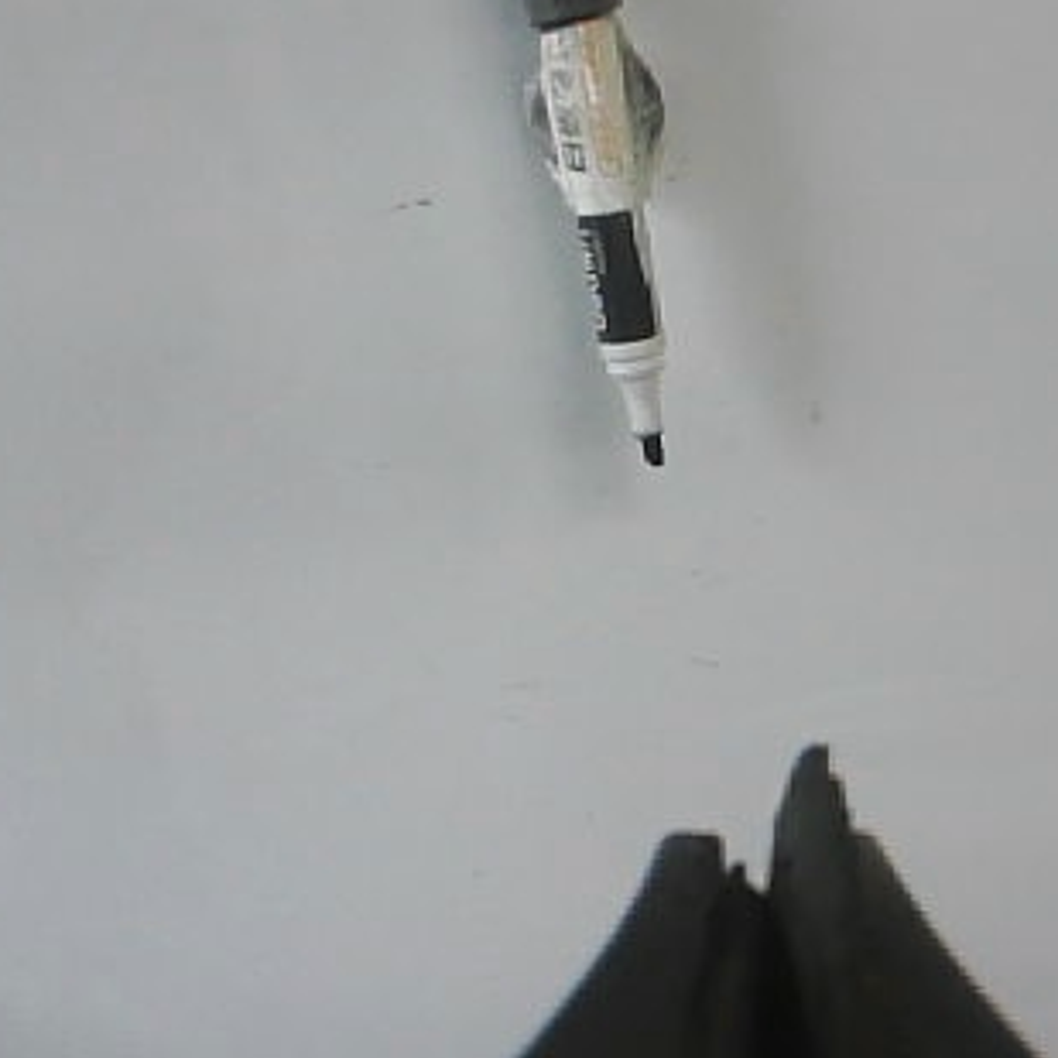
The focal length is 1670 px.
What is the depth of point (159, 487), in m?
0.401
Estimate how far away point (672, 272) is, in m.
0.393
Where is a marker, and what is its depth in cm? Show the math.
Location: (594, 135)
Edge pixels: (545, 150), (661, 136)
Span in pixels = √((661 - 545)² + (150 - 136)²) = 117 px
Physical span ≈ 2.7 cm
Depth = focal length × physical span / span in pixels = 1670 × 2.7 / 117 = 38.5 cm
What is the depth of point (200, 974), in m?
0.450
